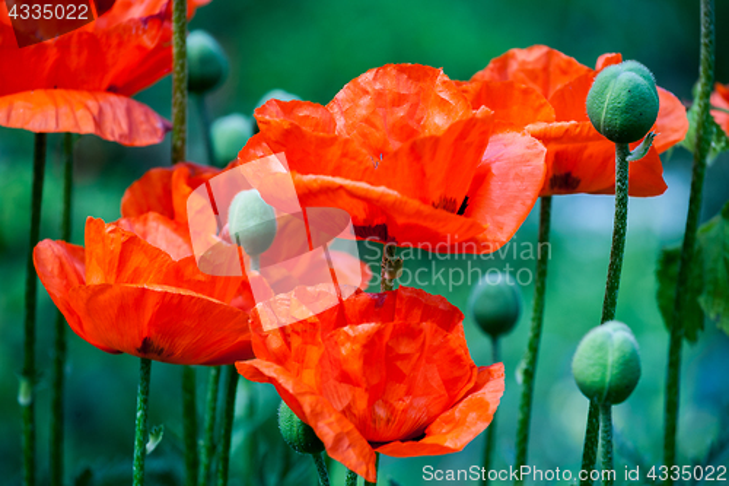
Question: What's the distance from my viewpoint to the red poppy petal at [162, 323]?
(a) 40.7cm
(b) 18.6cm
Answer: a

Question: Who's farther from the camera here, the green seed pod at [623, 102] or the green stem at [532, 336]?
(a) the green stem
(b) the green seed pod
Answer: a

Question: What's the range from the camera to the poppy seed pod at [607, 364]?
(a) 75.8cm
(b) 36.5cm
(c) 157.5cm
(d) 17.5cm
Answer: b

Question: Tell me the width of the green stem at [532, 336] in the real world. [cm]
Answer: 0.4cm

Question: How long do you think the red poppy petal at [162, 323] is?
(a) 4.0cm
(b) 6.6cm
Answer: b

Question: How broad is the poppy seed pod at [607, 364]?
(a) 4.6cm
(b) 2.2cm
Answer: b

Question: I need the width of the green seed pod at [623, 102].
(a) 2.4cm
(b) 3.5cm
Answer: a

